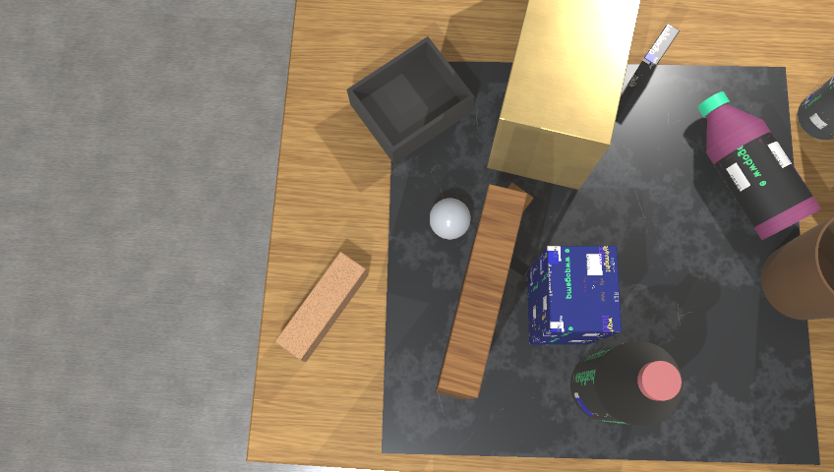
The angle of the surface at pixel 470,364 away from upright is 90 degrees.
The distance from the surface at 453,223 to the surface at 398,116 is 15 cm.
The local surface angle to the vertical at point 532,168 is 0 degrees.
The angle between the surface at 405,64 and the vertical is 1 degree.
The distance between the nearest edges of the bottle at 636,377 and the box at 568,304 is 1 cm.
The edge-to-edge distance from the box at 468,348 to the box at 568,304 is 3 cm.
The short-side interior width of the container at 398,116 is 8 cm.
